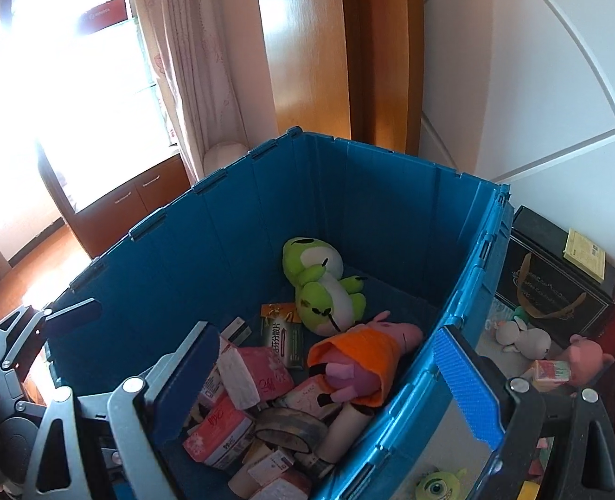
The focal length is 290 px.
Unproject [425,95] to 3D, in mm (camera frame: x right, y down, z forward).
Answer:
(261, -349, 536)

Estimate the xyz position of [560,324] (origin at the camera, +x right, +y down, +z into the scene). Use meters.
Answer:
(0.494, 0.151, 0.382)

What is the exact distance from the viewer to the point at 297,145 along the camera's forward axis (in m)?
0.52

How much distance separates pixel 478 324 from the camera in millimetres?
207

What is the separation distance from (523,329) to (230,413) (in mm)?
549

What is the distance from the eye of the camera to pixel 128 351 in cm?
36.4

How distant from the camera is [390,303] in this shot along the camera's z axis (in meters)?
0.56

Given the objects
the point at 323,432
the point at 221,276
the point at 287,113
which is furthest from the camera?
the point at 287,113

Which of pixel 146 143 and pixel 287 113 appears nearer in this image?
pixel 287 113

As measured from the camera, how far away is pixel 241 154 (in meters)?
1.19

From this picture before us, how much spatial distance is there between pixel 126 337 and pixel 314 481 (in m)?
0.36

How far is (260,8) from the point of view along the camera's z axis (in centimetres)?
54.2

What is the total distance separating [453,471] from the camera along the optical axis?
12.11 inches

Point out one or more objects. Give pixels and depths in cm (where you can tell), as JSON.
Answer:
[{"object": "orange dress", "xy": [362, 360], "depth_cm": 35.2}, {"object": "blue plastic crate", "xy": [371, 197], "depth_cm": 50.2}, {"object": "pink plush", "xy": [585, 350]}, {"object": "green one-eyed plush", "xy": [436, 487]}, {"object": "black box", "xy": [552, 285], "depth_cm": 38.2}, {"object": "green frog plush", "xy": [325, 290], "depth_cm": 46.8}]

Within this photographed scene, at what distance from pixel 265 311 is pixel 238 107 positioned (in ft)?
3.66

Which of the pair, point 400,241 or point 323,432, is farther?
point 400,241

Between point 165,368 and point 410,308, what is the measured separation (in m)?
0.54

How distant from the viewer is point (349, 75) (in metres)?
0.50
